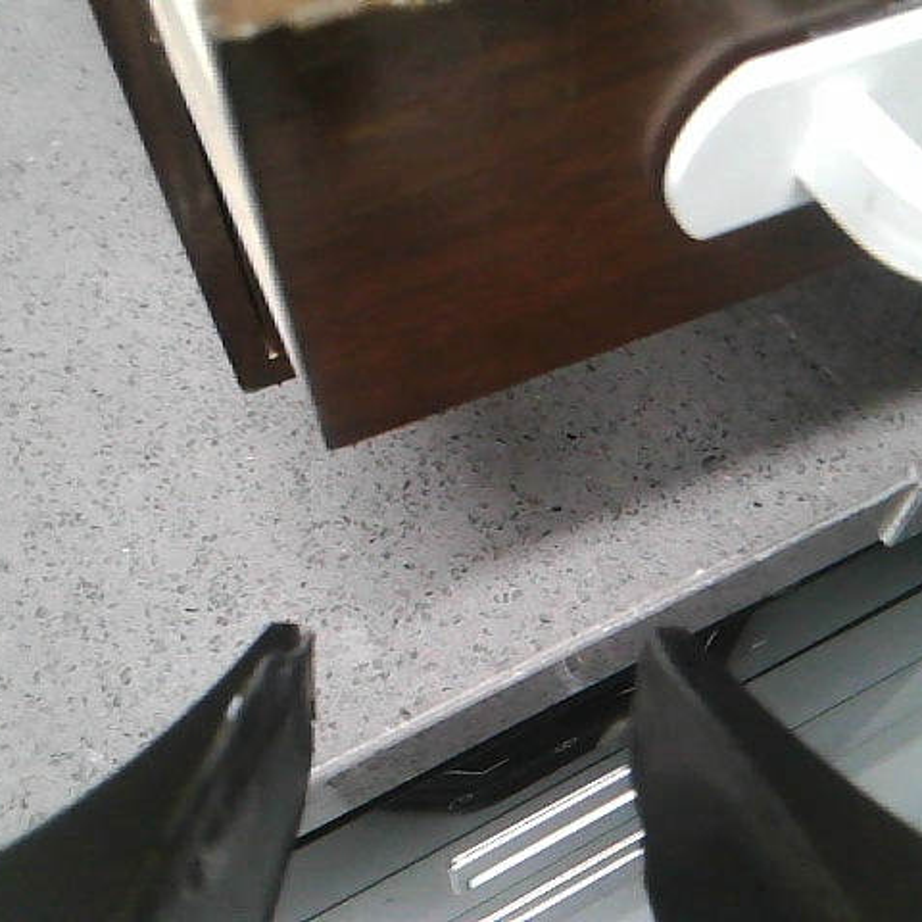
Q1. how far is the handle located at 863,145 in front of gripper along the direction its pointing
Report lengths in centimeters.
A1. 3.5 cm

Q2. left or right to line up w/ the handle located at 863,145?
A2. Right

